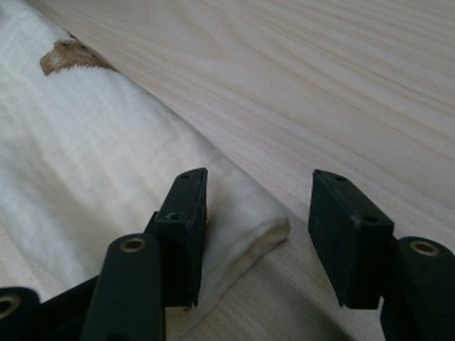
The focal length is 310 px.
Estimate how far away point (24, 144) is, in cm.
13.4
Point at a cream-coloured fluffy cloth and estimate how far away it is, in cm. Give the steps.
Location: (78, 149)
Endpoints: (13, 239), (137, 87)
Size in the image = √((137 − 13)² + (239 − 87)²) = 196 px
True size ≈ 7.8 cm
Depth = focal length × true size / size in the image = 310 × 7.8 / 196 = 12.3 cm
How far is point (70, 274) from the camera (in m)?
0.090
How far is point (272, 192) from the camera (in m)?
0.119
